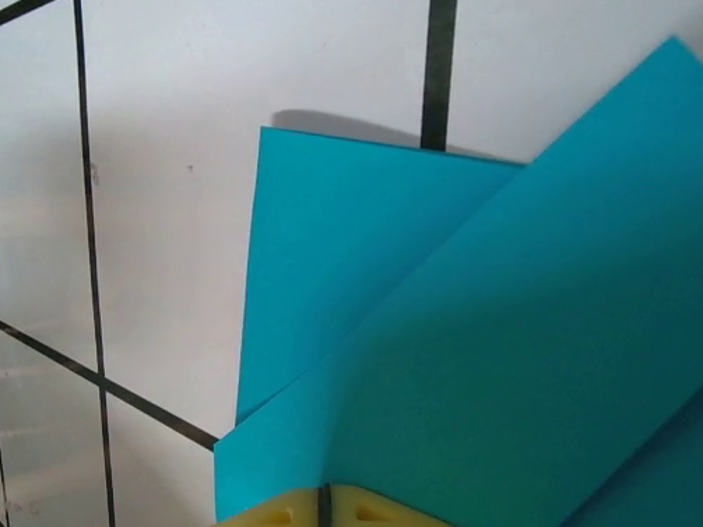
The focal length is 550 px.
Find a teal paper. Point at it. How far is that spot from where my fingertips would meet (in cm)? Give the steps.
Where the fingertips would meet: pixel (326, 518), depth ≈ 9.3 cm
Teal paper: pixel (580, 308), depth ≈ 6.1 cm
Forward = object depth - fingertip depth = 6.1 - 9.3 = -3.2 cm
Right of the fingertips ≈ 2.7 cm
Down from the fingertips ≈ -3.5 cm
Straight-line distance = √(forward² + right² + down²) = √((-3.2)² + 2.7² + (-3.5)²) = 5.5 cm
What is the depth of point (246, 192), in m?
0.099
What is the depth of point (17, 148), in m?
0.168
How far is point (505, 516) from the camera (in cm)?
7.2
